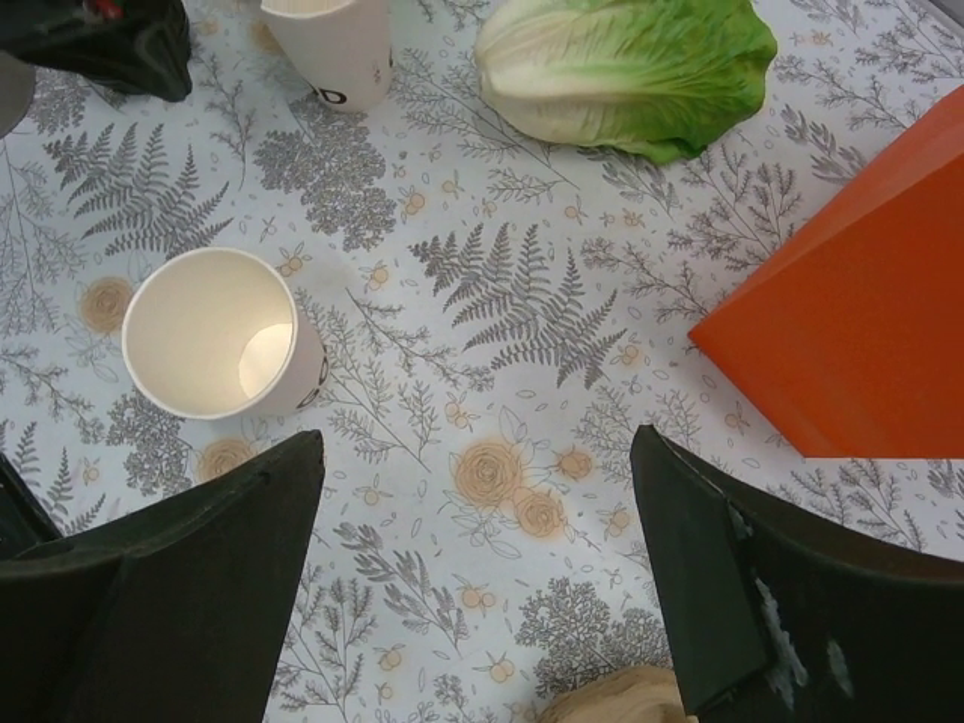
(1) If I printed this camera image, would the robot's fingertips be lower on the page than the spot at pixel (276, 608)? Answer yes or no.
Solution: No.
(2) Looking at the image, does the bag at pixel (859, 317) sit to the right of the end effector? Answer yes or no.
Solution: yes
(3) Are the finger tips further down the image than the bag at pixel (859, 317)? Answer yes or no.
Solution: Yes.
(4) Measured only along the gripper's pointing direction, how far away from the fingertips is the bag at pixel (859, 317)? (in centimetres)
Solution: 8.8 cm more.
